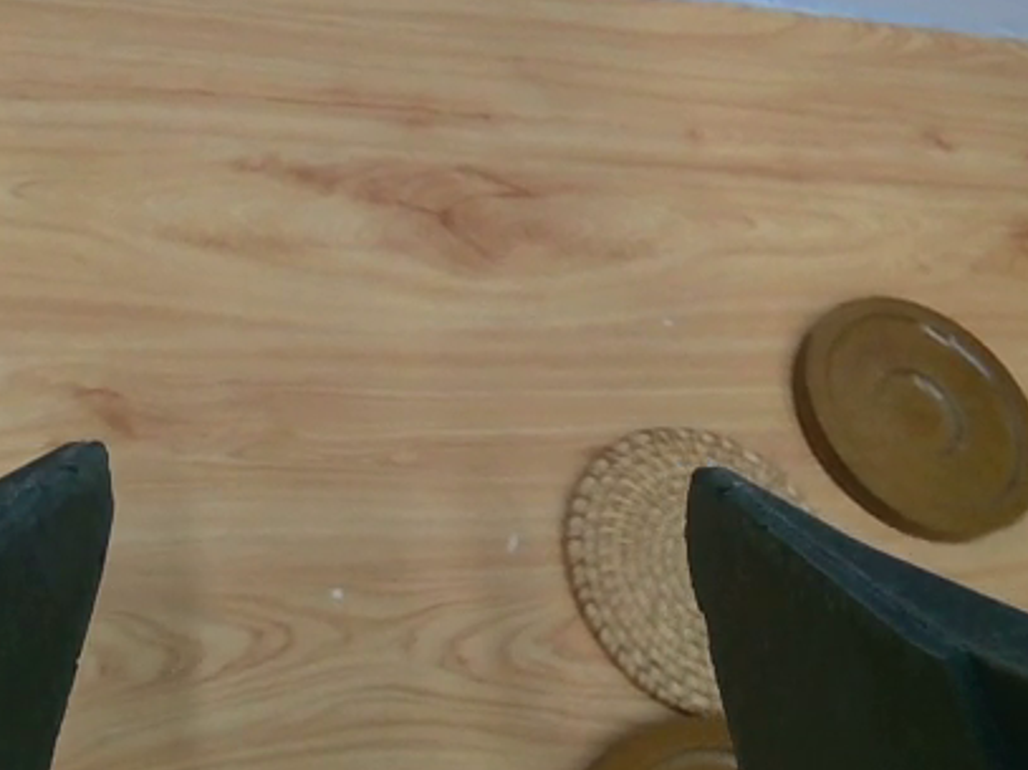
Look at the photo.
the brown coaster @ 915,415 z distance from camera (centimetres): 40.5
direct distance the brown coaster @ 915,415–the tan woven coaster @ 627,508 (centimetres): 14.2
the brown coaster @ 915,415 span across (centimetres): 10.8
